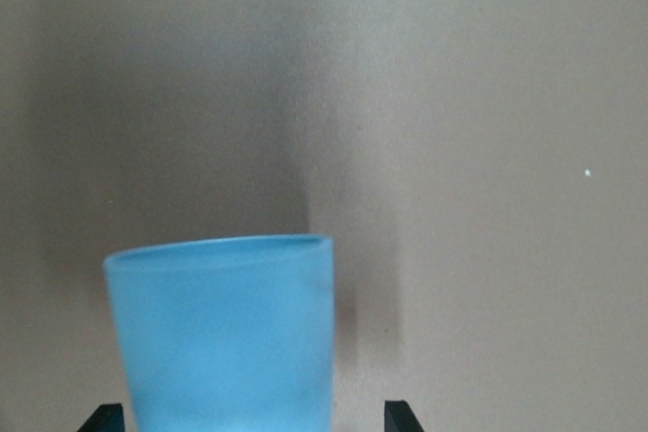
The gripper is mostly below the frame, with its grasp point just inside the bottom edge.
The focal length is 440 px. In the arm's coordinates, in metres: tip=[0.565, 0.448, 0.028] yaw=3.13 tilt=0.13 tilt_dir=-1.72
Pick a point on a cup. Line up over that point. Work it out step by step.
Cup: at (220, 366)
Going straight down, the gripper lands at: (255, 415)
Gap right in the image ≈ -0.008 m
Gap up in the image ≈ 0.027 m
Image right, in the arm's axes = (cos(yaw), sin(yaw)) = (cos(3.13), sin(3.13)) = (-1.000, 0.012)
Image up, in the arm's axes = (-sin(yaw), cos(yaw)) = (-0.012, -1.000)
Move = gap right * image right + gap up * image up = -0.008 * (-1.000, 0.012) + 0.027 * (-0.012, -1.000) = (0.008, -0.027) m
Target = tip + move = (0.565, 0.448) + (0.008, -0.027) = (0.573, 0.421) m
Length of the move = sqrt(0.008^2 + (-0.027)^2) = 0.028 m
Lined up already (within 0.02 m)? 0.028 >= 0.02, so no
